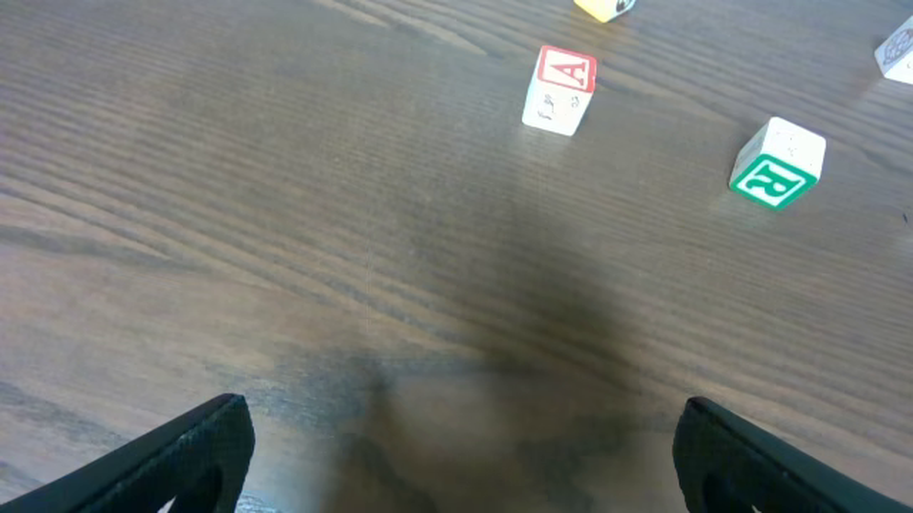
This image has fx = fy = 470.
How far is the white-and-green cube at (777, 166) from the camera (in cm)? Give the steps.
Real span ~ 4.2 cm
Edge pixels: (760, 203), (798, 126)
Span in pixels = sqrt((798 - 760)**2 + (203 - 126)**2) = 86 px
Distance from the camera = focal length * real span / span in pixels = 470 * 4.2 / 86 = 23.0 cm
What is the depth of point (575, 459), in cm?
17.5
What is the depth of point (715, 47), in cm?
31.6
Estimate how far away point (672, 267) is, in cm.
22.3
